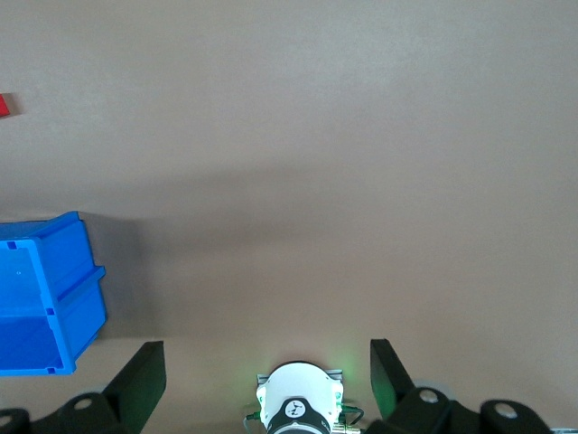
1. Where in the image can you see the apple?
not in frame
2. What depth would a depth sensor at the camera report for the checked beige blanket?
not in view
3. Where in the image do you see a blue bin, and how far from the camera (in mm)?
63,299, 583 mm
